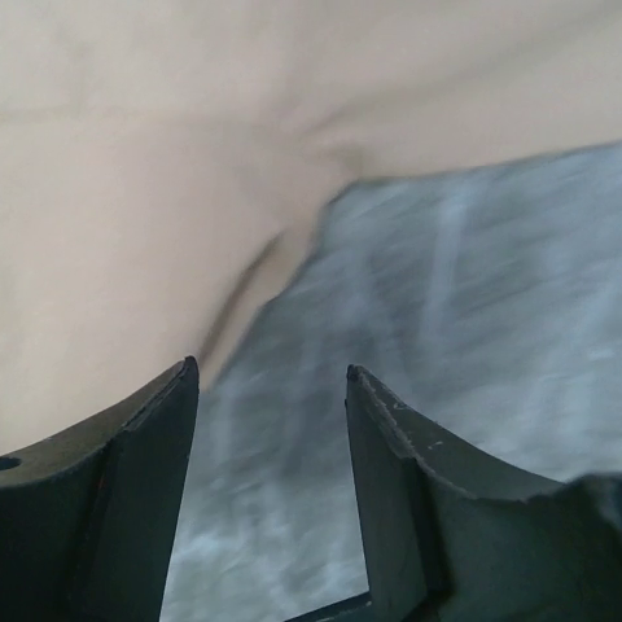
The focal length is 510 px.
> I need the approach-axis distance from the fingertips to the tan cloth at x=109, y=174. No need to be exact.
~0.07 m
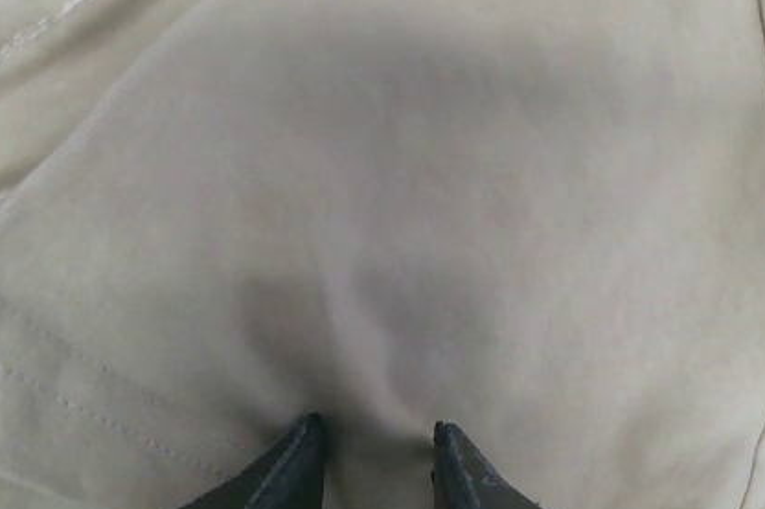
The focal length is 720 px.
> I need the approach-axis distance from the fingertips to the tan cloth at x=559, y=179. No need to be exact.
~0.05 m
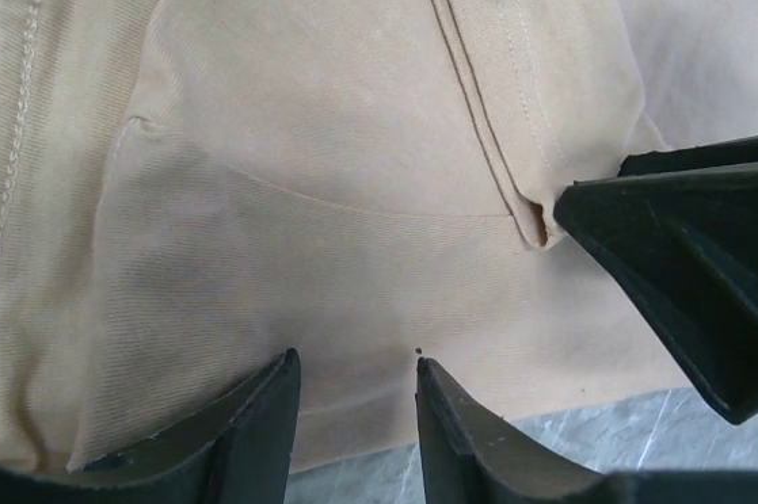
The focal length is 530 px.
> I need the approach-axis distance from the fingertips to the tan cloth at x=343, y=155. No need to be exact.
~0.04 m
